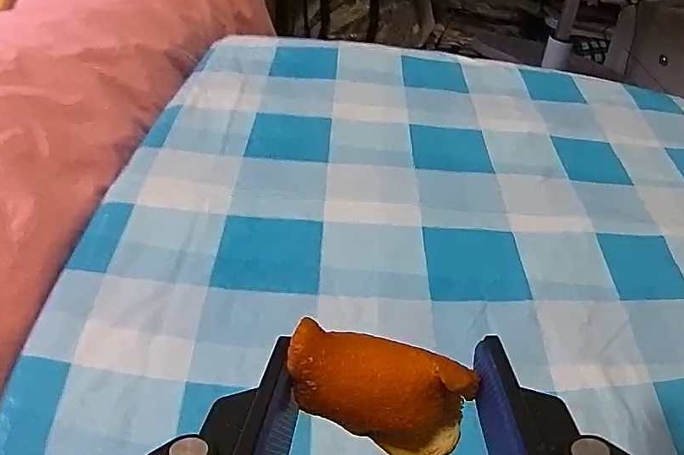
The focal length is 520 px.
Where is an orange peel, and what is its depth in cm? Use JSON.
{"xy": [380, 390], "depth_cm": 10.5}
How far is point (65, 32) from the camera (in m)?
0.359
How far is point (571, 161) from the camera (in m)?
0.370
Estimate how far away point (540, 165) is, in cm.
36.2
